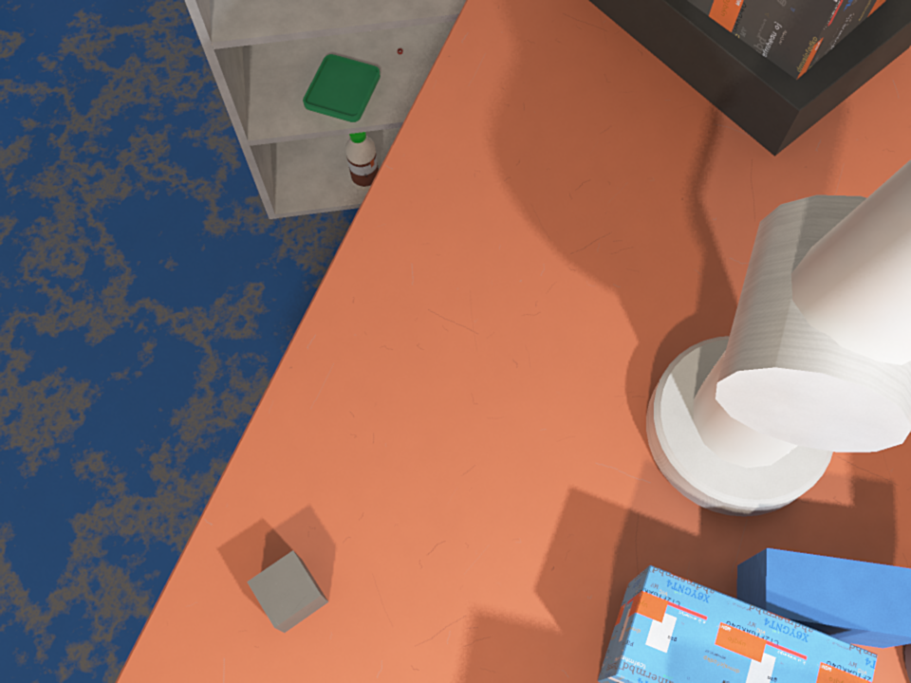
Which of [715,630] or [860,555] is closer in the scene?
[715,630]

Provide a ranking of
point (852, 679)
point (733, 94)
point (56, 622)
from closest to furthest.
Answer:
point (852, 679) → point (733, 94) → point (56, 622)

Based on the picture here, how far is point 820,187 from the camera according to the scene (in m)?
0.708

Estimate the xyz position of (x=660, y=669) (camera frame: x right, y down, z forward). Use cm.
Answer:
(11.4, 18.2, 49.5)

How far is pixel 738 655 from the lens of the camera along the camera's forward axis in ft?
1.631

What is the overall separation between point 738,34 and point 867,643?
450mm

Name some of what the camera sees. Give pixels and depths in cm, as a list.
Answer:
- box (718, 640): 50.0 cm
- cube (288, 592): 55.4 cm

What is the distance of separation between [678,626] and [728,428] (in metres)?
0.123

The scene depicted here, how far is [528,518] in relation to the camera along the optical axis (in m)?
0.605

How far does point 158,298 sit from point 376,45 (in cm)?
61.4

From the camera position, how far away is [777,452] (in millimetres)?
554

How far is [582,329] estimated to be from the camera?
661mm

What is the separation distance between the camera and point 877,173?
28.05 inches

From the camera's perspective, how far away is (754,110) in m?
0.704

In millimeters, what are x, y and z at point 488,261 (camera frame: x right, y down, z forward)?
(25, -62, 684)

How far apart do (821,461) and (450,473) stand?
24.6 cm

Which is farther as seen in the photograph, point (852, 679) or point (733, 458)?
point (733, 458)

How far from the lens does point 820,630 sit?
0.540m
